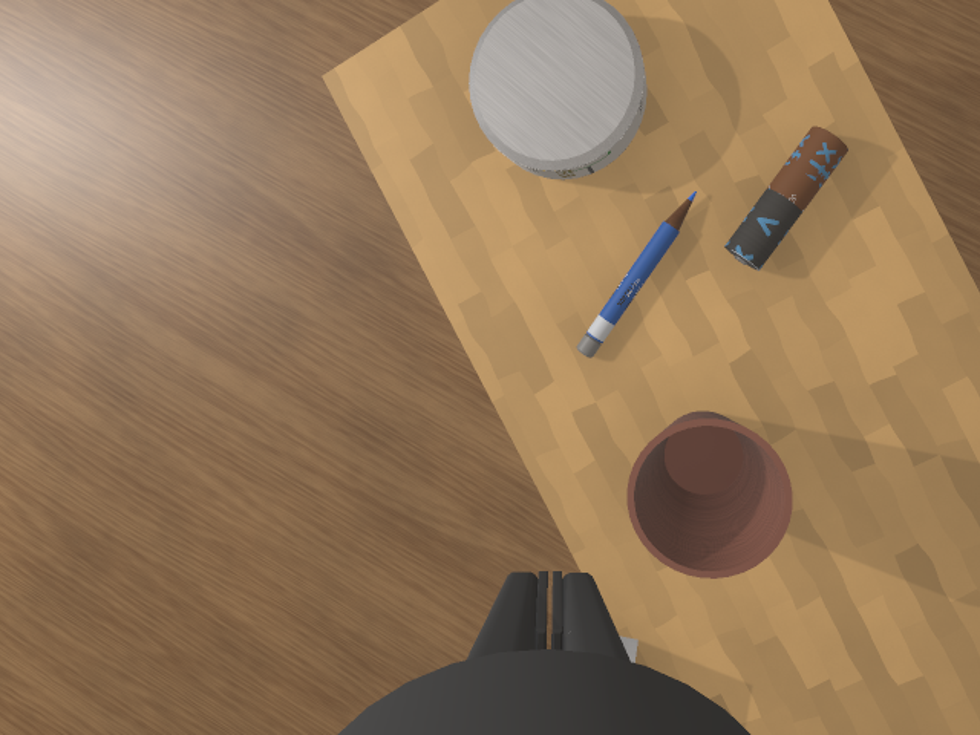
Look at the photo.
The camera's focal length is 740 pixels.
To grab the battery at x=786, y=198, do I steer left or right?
Right
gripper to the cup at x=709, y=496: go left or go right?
Right
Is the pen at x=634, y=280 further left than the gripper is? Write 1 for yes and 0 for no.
0
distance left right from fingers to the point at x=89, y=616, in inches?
Left: 11.3 in
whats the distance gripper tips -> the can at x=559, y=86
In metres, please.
Around 0.263 m
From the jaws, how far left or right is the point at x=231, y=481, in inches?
Left: 7.4 in
